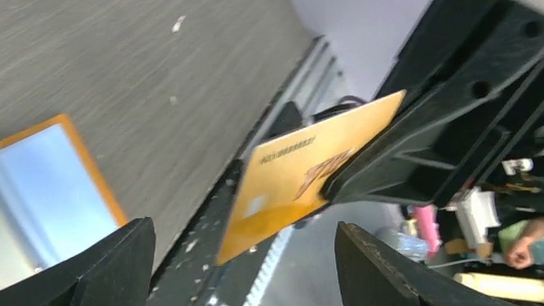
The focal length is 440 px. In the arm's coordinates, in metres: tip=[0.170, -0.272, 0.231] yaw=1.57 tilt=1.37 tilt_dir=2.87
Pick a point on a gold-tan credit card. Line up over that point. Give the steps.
Gold-tan credit card: at (308, 170)
Going straight down, the gripper lands at: (241, 225)
Error right in the image ≈ 0.017 m
Error up in the image ≈ 0.021 m
Image right, in the arm's axes = (cos(yaw), sin(yaw)) = (cos(1.57), sin(1.57)) = (0.001, 1.000)
Image up, in the arm's axes = (-sin(yaw), cos(yaw)) = (-1.000, 0.001)
Move = error right · image right + error up · image up = 0.017 · (0.001, 1.000) + 0.021 · (-1.000, 0.001) = (-0.021, 0.017) m
New position = tip + move = (0.170, -0.272) + (-0.021, 0.017) = (0.149, -0.255) m
Distance to move = √((-0.021)² + 0.017²) = 0.027 m
Lined up to begin with (within 0.02 m)? 0.027 ≥ 0.02, so no
